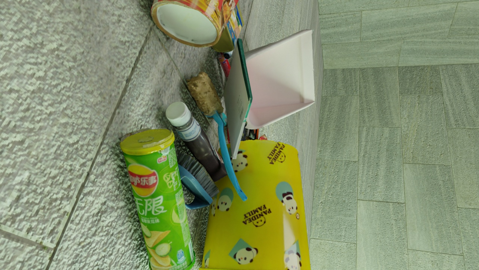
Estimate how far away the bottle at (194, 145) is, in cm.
60.9
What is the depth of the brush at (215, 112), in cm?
62.7
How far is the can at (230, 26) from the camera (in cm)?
72.9
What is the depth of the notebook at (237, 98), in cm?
68.9
